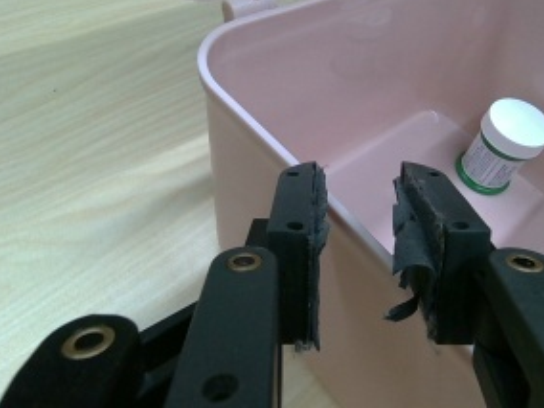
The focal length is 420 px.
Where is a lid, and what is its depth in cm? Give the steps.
Position in the image: (516, 127)
Edges: (491, 109), (543, 148)
Apparent size = √((543 - 491)² + (148 - 109)²) = 65 px
Real size ≈ 3.8 cm
Depth = focal length × real size / apparent size = 420 × 3.8 / 65 = 24.6 cm
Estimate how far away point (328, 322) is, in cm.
15.2
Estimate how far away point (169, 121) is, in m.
0.277
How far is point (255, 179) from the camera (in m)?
0.147
